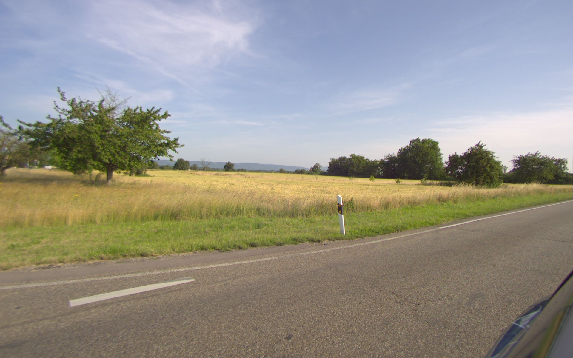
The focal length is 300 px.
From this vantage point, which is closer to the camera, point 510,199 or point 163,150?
point 510,199

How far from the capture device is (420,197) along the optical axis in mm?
15632

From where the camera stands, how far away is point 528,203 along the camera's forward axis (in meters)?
16.9

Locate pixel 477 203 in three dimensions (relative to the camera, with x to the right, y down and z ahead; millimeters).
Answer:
(10657, 1480, 16213)

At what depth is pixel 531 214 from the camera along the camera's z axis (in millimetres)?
12287

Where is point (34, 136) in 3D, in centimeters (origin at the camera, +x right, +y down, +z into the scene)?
(-1696, -256, 2024)

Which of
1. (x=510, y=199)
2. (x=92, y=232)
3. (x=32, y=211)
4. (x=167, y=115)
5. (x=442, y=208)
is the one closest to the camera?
(x=92, y=232)

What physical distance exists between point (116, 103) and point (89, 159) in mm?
5003

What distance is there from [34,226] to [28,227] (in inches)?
6.0

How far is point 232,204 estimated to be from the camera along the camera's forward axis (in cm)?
1176

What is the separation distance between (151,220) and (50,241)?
316 cm

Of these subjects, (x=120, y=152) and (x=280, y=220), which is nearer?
(x=280, y=220)

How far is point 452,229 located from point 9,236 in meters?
12.4

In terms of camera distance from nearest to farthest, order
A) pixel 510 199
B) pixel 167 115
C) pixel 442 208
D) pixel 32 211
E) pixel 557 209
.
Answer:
1. pixel 32 211
2. pixel 442 208
3. pixel 557 209
4. pixel 510 199
5. pixel 167 115

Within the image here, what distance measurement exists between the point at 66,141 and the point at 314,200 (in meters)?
19.2

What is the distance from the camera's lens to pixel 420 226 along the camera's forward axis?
29.9 ft

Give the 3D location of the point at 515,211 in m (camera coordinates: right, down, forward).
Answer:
(10.68, 1.57, 13.58)

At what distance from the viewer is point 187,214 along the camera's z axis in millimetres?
11000

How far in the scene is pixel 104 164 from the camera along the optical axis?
77.9 feet

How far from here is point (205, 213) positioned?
446 inches

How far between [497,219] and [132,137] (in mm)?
23719

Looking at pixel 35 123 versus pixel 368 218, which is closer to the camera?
pixel 368 218

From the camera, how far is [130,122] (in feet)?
81.7
